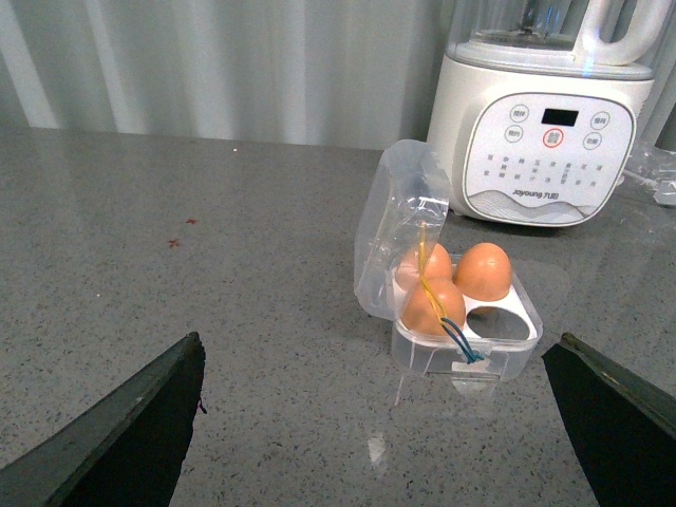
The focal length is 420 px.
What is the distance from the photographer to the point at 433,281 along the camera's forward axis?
276mm

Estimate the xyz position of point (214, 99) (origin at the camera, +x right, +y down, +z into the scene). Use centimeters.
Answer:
(-19.7, -25.7, 67.6)

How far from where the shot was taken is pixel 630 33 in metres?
0.383

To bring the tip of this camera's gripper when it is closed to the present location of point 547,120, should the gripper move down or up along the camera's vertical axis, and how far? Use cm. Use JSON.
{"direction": "up", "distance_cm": 15.0}

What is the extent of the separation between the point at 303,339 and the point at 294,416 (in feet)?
0.220

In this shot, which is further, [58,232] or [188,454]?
[58,232]

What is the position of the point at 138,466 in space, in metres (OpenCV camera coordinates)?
(-0.035, 0.036, 0.073)

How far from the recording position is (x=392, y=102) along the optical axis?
2.162 ft

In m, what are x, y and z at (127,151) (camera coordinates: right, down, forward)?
(-0.334, -0.172, 0.666)

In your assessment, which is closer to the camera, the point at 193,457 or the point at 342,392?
the point at 193,457

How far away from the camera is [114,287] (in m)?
0.354

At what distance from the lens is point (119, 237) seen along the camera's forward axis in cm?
42.7

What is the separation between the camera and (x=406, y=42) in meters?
0.619

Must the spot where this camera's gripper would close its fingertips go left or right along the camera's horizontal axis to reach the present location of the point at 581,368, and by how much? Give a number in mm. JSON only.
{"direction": "right", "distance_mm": 42}

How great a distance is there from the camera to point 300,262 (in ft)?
1.308

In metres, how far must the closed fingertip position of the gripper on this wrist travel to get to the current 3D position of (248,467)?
0.160

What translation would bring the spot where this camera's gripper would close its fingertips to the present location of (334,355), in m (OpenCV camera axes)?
(-0.011, 0.046, 0.194)

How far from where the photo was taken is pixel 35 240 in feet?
1.369

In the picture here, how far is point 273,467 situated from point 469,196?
1.070 feet

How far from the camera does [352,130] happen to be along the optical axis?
68.2 centimetres

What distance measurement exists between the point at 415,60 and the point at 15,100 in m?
0.671

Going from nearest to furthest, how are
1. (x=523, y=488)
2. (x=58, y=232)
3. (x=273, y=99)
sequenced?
1. (x=523, y=488)
2. (x=58, y=232)
3. (x=273, y=99)

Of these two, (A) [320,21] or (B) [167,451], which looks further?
(A) [320,21]

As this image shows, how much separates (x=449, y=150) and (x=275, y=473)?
35.1cm

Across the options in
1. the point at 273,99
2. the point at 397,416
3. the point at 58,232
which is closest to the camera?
the point at 397,416

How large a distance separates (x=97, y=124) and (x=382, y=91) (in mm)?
486

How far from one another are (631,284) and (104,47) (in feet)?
2.538
